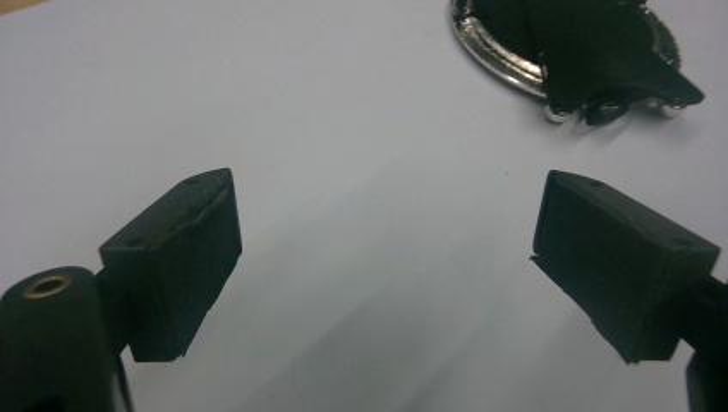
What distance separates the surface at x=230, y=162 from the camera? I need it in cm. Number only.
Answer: 17.1
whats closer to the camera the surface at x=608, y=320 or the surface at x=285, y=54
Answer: surface at x=608, y=320
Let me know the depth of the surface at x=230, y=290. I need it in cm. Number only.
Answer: 13.2
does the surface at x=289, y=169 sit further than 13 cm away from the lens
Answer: Yes
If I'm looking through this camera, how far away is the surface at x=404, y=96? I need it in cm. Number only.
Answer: 19.6
